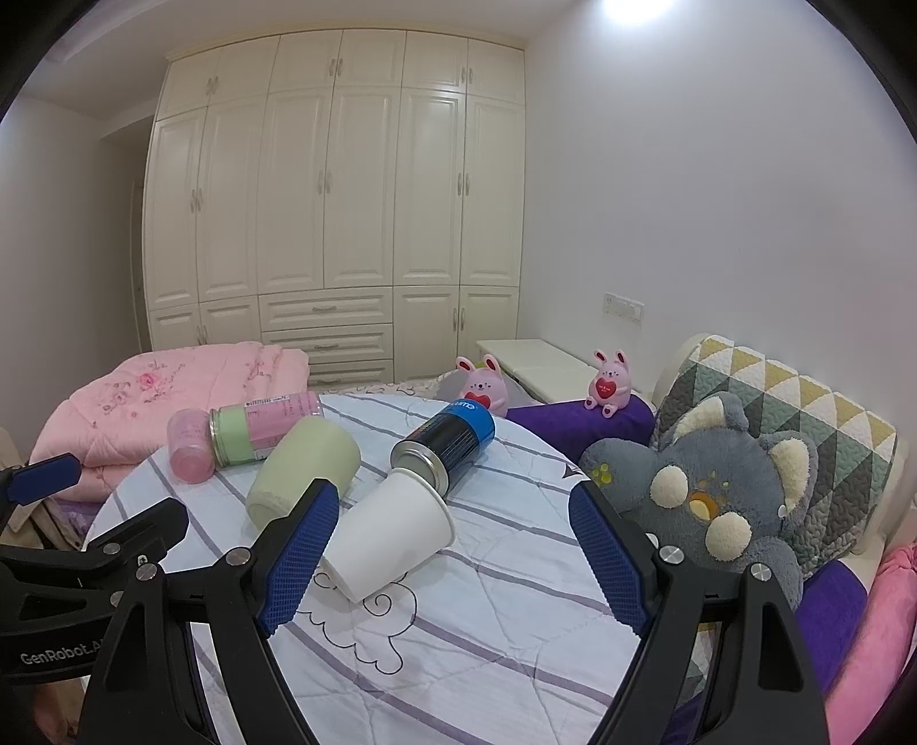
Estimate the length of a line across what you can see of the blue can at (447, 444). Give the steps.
Physical size ≈ 6.1 cm
Endpoints: (424, 424), (471, 465)
Apparent size = sqrt((471 - 424)^2 + (465 - 424)^2) = 62 px
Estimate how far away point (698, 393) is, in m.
0.74
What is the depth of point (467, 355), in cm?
223.1
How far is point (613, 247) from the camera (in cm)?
128.1
